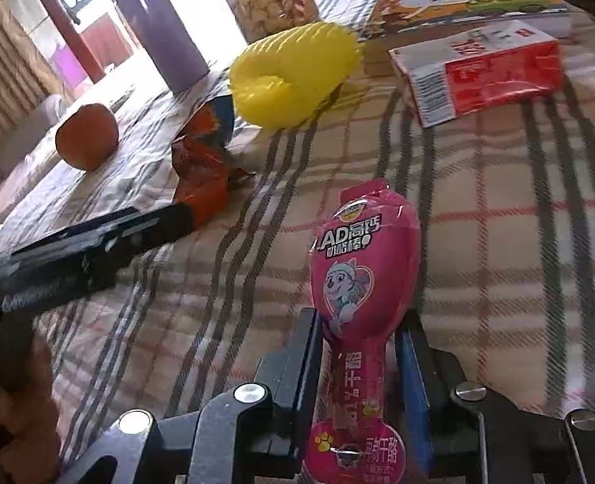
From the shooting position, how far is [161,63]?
0.444 meters

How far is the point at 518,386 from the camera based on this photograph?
10.3 centimetres

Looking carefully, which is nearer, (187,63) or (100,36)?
(187,63)

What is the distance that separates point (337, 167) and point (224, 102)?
8.3 cm

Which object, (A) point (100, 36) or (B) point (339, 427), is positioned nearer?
(B) point (339, 427)

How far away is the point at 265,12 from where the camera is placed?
14.17 inches

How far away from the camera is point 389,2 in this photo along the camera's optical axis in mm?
288

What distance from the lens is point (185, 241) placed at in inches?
8.85

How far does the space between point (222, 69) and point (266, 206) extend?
30.2cm

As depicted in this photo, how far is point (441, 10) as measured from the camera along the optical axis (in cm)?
24.0

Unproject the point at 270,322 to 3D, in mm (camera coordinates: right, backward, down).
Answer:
(-12, -165, 35)

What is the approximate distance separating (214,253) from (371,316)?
119mm

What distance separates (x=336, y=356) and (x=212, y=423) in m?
0.050

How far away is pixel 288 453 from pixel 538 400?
0.263 ft

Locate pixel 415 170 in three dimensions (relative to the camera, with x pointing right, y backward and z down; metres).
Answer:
(0.055, -0.175, -0.034)

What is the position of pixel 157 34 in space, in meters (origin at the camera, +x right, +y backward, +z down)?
(-0.185, -0.414, -0.254)

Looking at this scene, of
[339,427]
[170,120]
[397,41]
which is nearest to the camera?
[339,427]

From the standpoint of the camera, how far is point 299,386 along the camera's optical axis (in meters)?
0.086

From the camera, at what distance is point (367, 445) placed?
90 millimetres

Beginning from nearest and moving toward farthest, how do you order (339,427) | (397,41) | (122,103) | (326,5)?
(339,427)
(397,41)
(326,5)
(122,103)

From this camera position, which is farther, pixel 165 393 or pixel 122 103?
pixel 122 103

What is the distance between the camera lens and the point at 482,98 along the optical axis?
170 millimetres

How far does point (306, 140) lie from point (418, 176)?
0.088m
